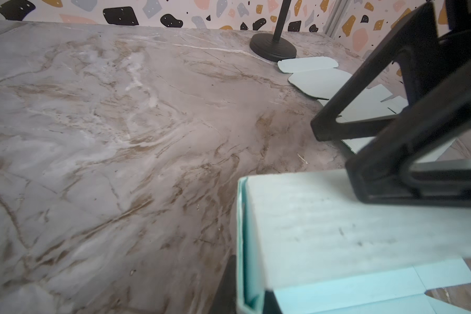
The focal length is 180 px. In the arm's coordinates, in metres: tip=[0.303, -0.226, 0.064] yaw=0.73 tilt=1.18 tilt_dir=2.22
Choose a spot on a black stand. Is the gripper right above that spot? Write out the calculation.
Black stand: at (271, 47)
Where the gripper would land: (228, 286)
Offset right in the image ≈ 0.069 m
Offset up in the image ≈ 0.420 m
Image right, in the arm's axes = (cos(yaw), sin(yaw)) = (cos(0.73), sin(0.73)) = (0.745, 0.667)
Image up, in the arm's axes = (-sin(yaw), cos(yaw)) = (-0.667, 0.745)
Move = offset right * image right + offset up * image up = 0.069 * (0.745, 0.667) + 0.420 * (-0.667, 0.745) = (-0.229, 0.359) m
New position = tip + move = (0.303, -0.226) + (-0.229, 0.359) = (0.074, 0.133) m
Distance to move = sqrt((-0.229)^2 + 0.359^2) = 0.426 m
Lined up (within 0.02 m)? 0.426 >= 0.02, so no
